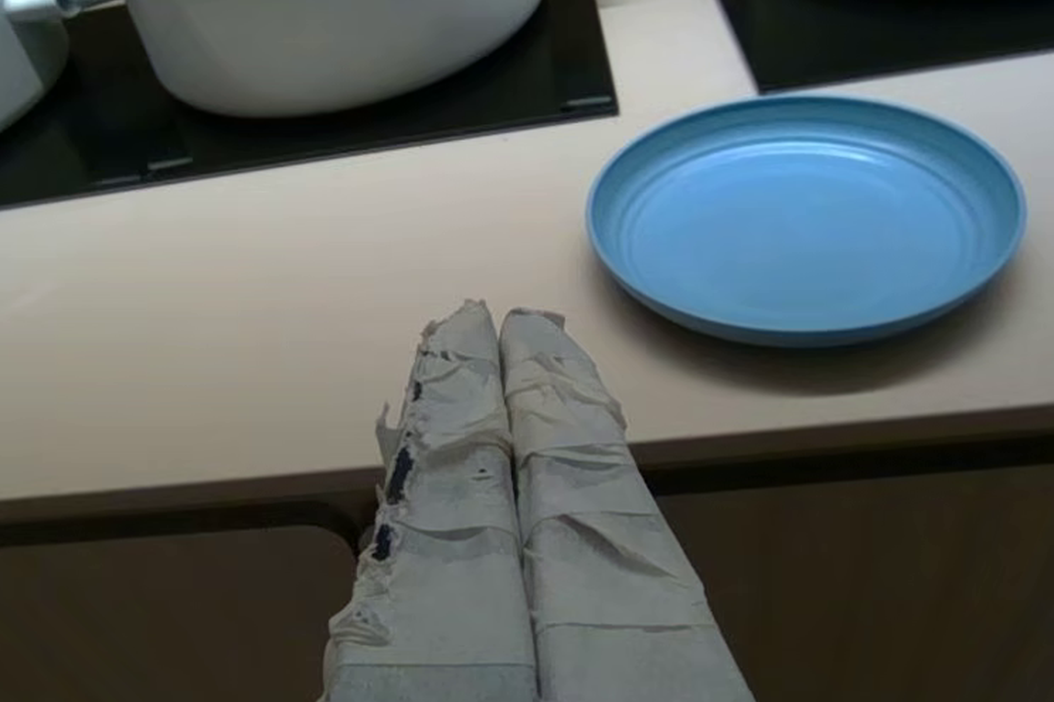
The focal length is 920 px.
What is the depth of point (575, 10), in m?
0.688
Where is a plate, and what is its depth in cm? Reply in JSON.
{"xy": [806, 211], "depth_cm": 46.8}
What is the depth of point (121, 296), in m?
0.549
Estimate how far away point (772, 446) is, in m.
0.388
